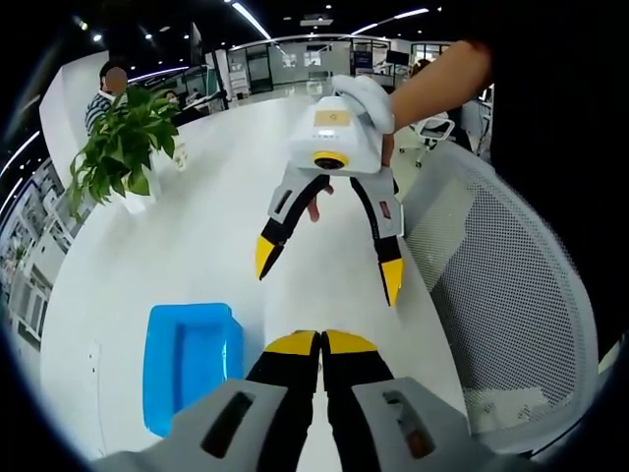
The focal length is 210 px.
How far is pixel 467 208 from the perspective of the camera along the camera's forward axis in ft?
0.745

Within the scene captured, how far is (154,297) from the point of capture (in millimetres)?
254

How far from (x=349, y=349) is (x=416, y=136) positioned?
3187 millimetres

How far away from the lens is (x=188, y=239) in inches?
13.37

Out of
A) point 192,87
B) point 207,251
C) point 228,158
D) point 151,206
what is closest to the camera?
point 207,251

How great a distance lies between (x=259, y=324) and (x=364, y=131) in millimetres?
234

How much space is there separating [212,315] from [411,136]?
123.69 inches

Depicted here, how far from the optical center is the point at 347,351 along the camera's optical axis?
0.264 feet

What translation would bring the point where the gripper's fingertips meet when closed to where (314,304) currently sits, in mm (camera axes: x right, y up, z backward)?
(-9, -25, -133)

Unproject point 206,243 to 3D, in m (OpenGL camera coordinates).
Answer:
(-0.198, -0.012, -0.329)

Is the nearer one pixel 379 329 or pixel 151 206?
pixel 379 329

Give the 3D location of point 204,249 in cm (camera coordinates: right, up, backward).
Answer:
(-19.7, -2.2, -32.1)

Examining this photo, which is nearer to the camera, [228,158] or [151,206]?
[151,206]

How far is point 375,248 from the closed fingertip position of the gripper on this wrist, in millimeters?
103

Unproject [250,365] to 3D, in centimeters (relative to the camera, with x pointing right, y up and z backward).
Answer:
(-7.9, -14.7, -19.6)

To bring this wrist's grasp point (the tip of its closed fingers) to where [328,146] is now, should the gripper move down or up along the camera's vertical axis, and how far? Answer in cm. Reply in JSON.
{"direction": "up", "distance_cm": 11.9}

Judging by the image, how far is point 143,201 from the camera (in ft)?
1.376

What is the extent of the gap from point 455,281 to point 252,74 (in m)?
6.390

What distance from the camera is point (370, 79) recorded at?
0.114 metres

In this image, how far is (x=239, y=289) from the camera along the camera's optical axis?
267 mm

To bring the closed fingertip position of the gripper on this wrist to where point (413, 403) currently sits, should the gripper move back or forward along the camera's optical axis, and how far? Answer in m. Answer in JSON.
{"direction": "back", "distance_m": 0.073}

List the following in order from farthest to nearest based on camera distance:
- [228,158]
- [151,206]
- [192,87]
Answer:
[192,87] → [228,158] → [151,206]

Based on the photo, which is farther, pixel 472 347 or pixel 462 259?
pixel 462 259

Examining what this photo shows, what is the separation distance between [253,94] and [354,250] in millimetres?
6313

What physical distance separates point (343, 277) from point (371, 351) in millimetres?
194

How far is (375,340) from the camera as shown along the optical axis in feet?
0.690

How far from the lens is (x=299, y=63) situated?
4.237 meters
